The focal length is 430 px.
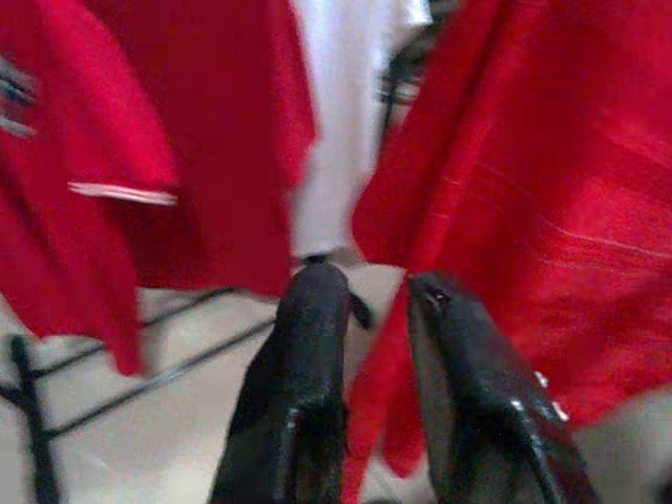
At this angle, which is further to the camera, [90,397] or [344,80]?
[90,397]

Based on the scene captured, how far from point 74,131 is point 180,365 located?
53.8 cm

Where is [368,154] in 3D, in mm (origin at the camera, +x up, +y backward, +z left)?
(153, -676, -45)

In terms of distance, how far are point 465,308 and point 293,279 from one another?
0.036 m

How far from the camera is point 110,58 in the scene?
385 millimetres

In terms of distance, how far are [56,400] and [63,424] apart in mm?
54

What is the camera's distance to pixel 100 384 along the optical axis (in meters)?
0.811

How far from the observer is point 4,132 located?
45.4 cm

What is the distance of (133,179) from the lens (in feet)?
1.430

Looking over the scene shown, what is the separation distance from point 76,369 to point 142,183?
58.5 centimetres

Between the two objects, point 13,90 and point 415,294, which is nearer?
point 415,294

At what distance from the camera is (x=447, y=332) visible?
71 mm

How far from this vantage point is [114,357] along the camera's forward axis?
71.1cm

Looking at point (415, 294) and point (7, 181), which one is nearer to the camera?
point (415, 294)

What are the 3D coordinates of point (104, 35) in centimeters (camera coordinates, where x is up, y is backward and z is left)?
(19.3, -37.9, 21.0)

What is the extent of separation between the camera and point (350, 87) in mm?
607

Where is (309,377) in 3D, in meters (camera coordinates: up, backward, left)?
(-0.019, -0.064, 0.005)

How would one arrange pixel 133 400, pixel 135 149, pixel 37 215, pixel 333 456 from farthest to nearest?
pixel 133 400 → pixel 37 215 → pixel 135 149 → pixel 333 456

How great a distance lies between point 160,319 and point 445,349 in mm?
925

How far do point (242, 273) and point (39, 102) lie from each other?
1.426 ft

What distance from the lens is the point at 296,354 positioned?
6.7cm

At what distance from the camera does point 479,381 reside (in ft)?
0.204

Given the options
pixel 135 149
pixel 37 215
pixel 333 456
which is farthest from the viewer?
pixel 37 215
